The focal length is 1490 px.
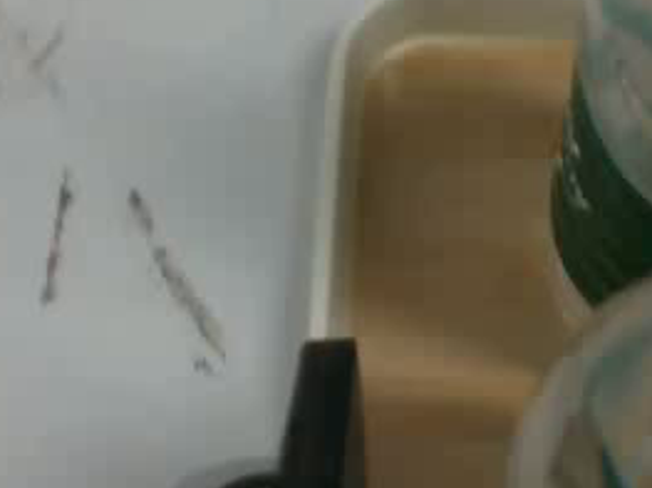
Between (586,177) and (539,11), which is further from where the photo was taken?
(539,11)

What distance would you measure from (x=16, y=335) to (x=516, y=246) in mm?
107

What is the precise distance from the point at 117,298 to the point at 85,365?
1.5 centimetres

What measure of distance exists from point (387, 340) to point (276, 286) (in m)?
0.027

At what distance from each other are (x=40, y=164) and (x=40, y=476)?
6.8 centimetres

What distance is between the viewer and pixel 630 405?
140mm

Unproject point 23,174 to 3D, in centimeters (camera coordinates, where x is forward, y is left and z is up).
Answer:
(33.4, 6.6, 1.5)

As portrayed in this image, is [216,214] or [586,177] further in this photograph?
[216,214]

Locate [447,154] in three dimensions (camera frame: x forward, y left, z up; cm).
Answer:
(32.3, -2.6, 1.9)

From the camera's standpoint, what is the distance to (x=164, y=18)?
1.125 ft

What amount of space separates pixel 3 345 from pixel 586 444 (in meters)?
0.195

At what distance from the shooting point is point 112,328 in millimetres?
321

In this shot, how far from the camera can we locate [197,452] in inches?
12.27

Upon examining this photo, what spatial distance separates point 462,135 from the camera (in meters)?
0.324

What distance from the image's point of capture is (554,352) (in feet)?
1.004

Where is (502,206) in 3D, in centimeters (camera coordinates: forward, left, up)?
(31.8, -3.8, 0.8)

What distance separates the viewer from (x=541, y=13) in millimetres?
320

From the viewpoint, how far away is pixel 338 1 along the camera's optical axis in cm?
34.1

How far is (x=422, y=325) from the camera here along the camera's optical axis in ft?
1.023

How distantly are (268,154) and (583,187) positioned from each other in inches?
4.25
